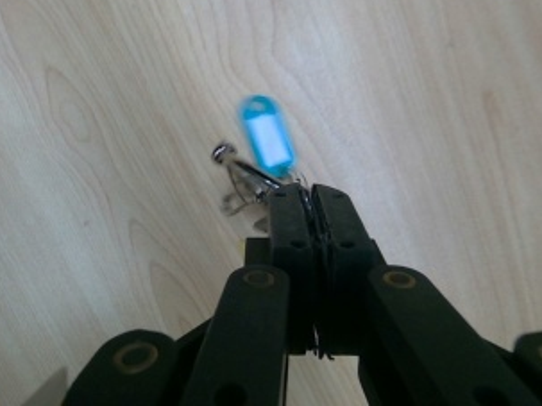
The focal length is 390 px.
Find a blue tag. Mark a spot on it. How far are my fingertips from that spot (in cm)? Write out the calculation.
Where the fingertips would meet: pixel (302, 213), depth ≈ 11.2 cm
Blue tag: pixel (267, 142), depth ≈ 22.6 cm
Forward = object depth − fingertip depth = 22.6 − 11.2 = 11.4 cm
Right of the fingertips ≈ -1.1 cm
Down from the fingertips ≈ -3.5 cm
Straight-line distance = √(forward² + right² + down²) = √(11.4² + (-1.1)² + (-3.5)²) = 12.0 cm
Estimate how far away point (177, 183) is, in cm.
22.6
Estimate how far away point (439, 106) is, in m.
0.23
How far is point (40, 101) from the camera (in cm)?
21.6
